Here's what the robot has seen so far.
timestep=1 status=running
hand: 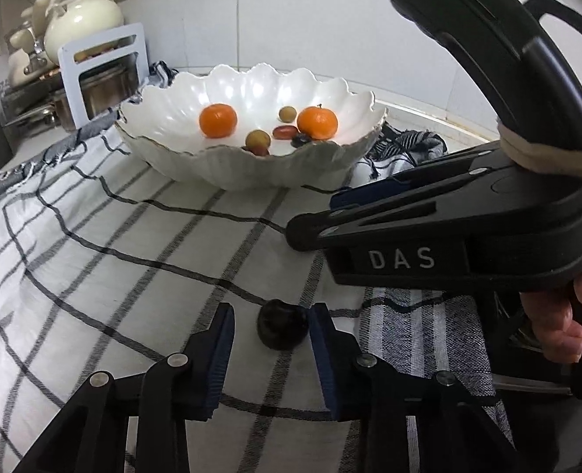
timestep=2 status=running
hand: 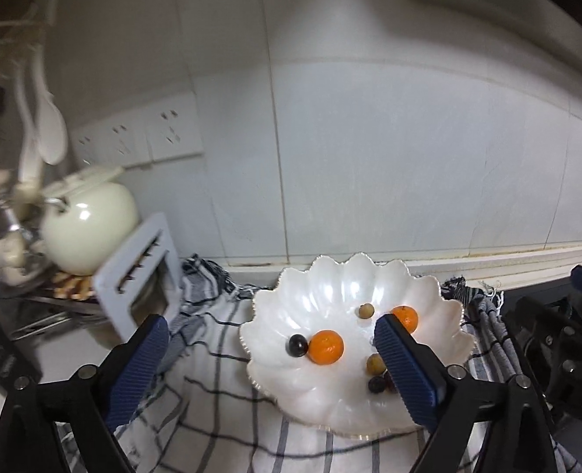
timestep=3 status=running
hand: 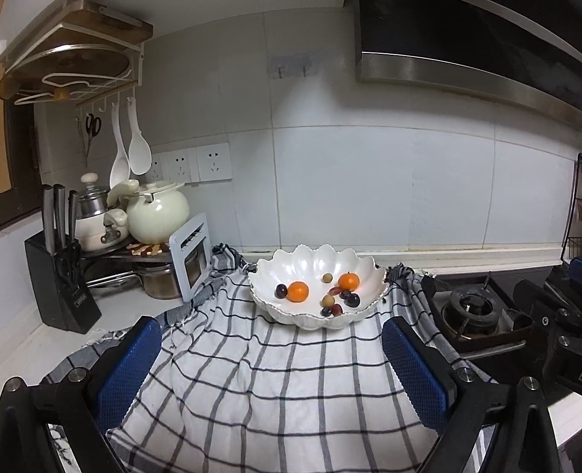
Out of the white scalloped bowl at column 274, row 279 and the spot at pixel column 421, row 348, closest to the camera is the spot at pixel column 421, row 348.
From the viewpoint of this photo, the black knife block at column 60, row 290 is 388 mm away.
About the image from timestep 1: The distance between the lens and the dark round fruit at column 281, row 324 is 134 mm.
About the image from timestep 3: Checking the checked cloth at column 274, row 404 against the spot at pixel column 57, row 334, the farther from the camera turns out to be the spot at pixel column 57, row 334.
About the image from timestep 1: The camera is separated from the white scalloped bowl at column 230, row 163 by 166 mm.
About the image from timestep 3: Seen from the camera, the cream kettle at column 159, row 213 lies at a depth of 528 mm.
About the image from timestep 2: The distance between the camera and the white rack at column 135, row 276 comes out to 298 mm.
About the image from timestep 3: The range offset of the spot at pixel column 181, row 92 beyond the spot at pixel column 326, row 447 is 307 mm.
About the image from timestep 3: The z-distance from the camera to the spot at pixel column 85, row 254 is 522 mm.
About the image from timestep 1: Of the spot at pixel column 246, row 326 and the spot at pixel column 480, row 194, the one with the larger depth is the spot at pixel column 246, row 326.
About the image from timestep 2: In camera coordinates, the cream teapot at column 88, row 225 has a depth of 263 mm.
